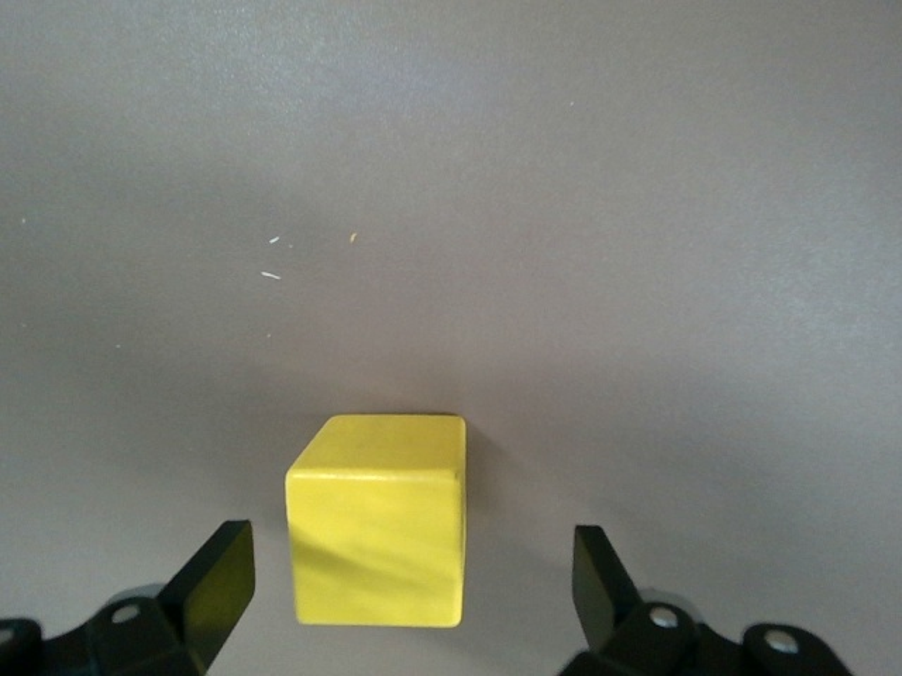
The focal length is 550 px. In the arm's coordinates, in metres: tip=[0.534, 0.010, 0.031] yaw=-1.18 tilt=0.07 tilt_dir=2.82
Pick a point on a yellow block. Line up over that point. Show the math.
Yellow block: pixel (377, 538)
Spot straight below the gripper: (418, 538)
Error right in the image ≈ -0.010 m
Error up in the image ≈ 0.007 m
Image right, in the arm's axes = (cos(yaw), sin(yaw)) = (cos(-1.18), sin(-1.18)) = (0.381, -0.925)
Image up, in the arm's axes = (-sin(yaw), cos(yaw)) = (0.925, 0.381)
Move = error right · image right + error up · image up = -0.010 · (0.381, -0.925) + 0.007 · (0.925, 0.381) = (0.003, 0.012) m
New position = tip + move = (0.534, 0.010) + (0.003, 0.012) = (0.537, 0.022) m
Length of the move = √(0.003² + 0.012²) = 0.012 m
Lined up to begin with (within 0.02 m)? 0.012 < 0.02, so yes
